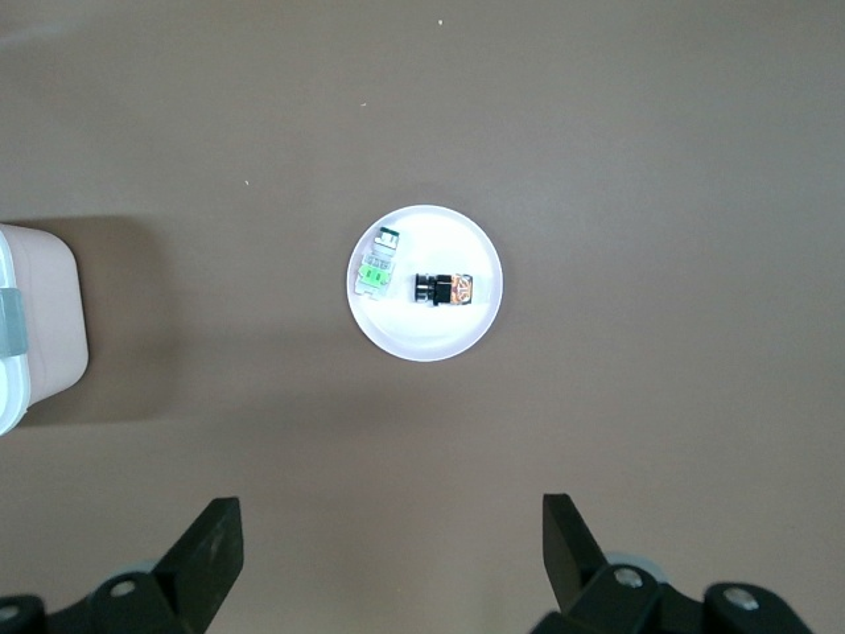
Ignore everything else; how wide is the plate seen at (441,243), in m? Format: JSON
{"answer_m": 0.185}

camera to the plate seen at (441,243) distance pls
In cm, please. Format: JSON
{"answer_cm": 61.6}

